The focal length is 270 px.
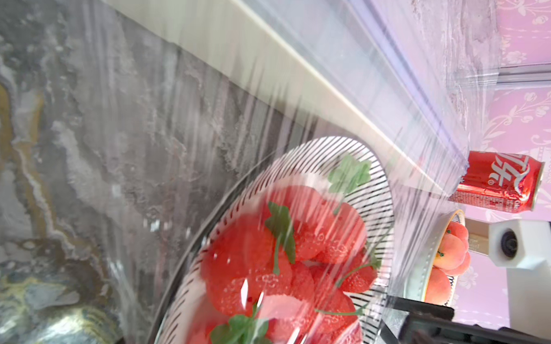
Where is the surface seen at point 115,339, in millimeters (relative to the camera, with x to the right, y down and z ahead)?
(-69, 68, 113)

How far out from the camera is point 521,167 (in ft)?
1.01

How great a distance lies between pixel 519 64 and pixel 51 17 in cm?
91.3

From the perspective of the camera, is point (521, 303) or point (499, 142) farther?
point (499, 142)

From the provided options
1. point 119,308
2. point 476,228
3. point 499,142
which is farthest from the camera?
point 499,142

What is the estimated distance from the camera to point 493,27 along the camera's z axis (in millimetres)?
552

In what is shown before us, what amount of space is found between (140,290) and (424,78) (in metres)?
0.35

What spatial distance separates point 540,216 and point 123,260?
829 mm

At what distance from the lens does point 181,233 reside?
0.13 m

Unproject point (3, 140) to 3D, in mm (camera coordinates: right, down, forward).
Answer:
(-84, -9, 85)

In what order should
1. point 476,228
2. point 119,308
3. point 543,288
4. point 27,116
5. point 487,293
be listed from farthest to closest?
1. point 487,293
2. point 476,228
3. point 543,288
4. point 119,308
5. point 27,116

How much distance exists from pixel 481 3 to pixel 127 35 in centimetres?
57.0

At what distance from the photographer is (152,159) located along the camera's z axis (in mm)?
117

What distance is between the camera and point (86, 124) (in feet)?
0.33

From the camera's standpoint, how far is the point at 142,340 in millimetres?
122

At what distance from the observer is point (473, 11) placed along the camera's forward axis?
443mm

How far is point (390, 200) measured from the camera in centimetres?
19.3

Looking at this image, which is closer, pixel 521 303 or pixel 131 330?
pixel 131 330

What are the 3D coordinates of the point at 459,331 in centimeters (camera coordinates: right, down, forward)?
(9.5, 7.7, 13.7)

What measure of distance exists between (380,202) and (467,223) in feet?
1.35

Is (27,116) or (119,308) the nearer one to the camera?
(27,116)

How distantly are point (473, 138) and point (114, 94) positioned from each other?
0.67 meters

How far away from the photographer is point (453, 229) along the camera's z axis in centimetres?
40.1
